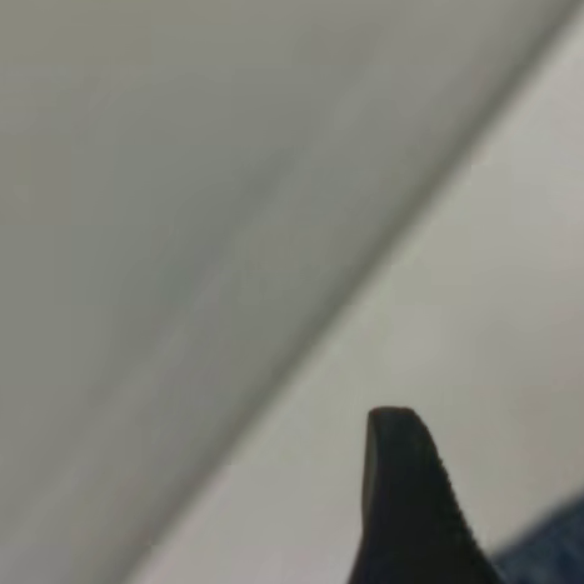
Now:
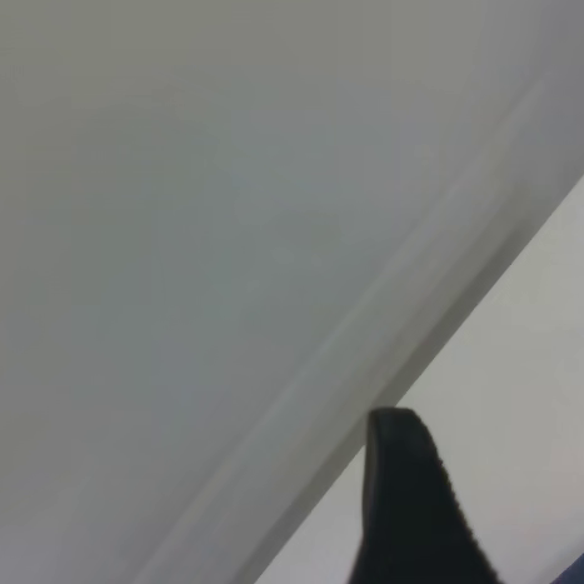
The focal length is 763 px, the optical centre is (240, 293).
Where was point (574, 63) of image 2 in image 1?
out of view
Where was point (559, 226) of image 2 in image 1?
out of view
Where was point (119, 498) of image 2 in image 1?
[59, 294]
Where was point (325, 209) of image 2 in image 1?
out of view
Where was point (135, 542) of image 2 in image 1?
[91, 353]
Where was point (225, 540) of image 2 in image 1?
[219, 350]
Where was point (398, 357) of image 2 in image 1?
[458, 106]
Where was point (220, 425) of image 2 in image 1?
[207, 194]
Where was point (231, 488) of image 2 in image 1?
[226, 282]
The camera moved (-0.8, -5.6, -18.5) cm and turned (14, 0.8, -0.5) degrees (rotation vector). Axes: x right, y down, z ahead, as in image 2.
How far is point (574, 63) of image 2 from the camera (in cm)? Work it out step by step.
Match in image 1: out of view, so can't triangulate
Depth ≈ 76.1 cm
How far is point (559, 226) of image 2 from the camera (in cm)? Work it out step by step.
Match in image 1: out of view, so can't triangulate
Depth ≈ 74.0 cm
